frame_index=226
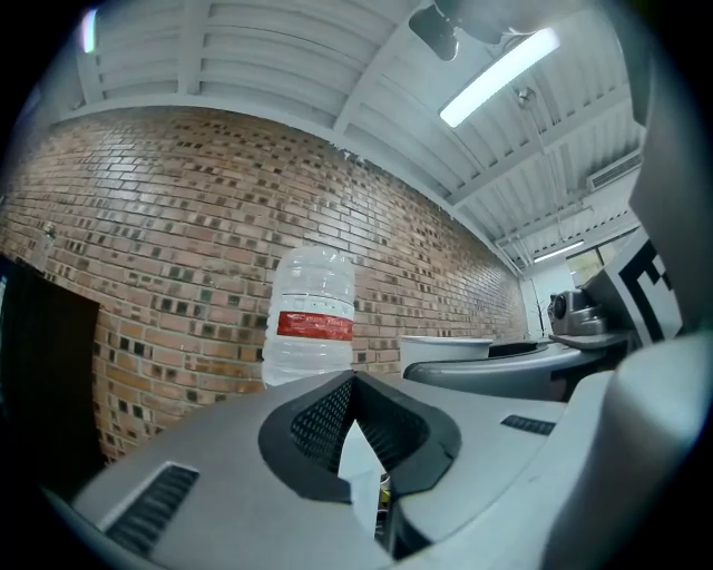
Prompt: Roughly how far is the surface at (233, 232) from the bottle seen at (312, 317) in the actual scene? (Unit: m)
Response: Approx. 0.558 m.

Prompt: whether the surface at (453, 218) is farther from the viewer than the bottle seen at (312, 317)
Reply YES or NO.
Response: YES.

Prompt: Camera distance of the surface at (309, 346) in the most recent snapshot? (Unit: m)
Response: Approx. 0.345 m.

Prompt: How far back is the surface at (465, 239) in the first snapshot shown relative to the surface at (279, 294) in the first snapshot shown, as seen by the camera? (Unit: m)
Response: Approx. 1.410 m.

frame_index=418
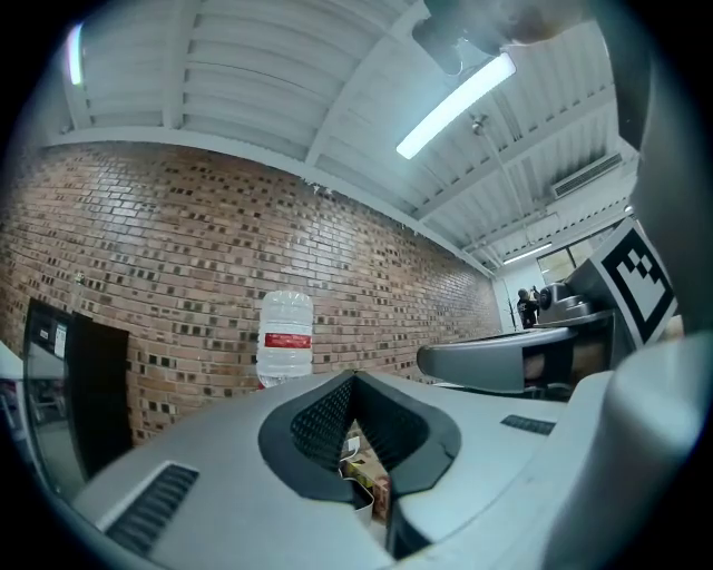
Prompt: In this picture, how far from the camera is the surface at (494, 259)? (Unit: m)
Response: Approx. 3.491 m.

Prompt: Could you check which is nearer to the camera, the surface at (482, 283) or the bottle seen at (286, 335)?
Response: The bottle seen at (286, 335).

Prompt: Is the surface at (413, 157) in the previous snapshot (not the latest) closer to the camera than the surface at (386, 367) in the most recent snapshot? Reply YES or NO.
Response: NO.

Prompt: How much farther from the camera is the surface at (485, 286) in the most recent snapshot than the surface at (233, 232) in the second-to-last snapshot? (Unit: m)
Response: 2.889 m.

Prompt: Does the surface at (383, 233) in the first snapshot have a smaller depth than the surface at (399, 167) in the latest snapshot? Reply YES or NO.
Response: YES.

